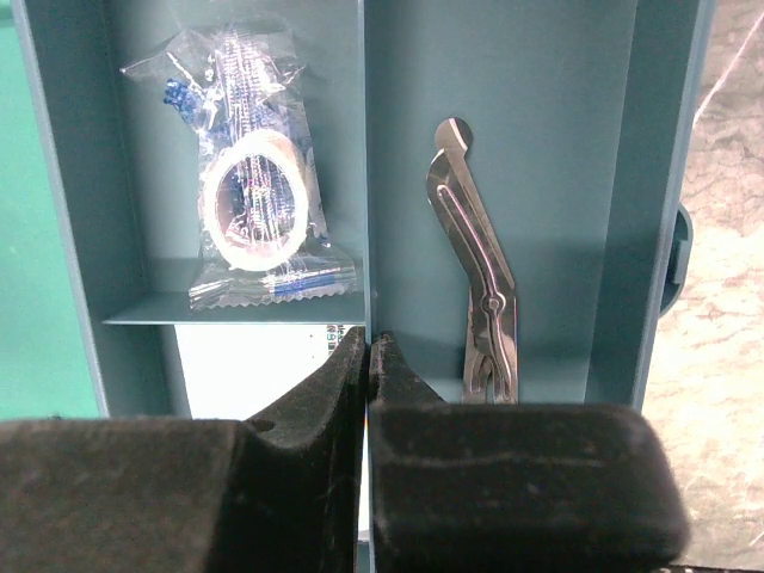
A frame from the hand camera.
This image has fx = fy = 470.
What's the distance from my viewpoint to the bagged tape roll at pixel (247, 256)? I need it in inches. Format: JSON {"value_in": 5.0}
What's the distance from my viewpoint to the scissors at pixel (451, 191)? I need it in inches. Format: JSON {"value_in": 5.5}
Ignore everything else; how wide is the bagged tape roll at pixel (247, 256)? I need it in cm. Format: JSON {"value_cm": 2.7}
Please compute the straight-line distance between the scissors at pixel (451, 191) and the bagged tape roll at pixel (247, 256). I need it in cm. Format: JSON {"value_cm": 6.2}
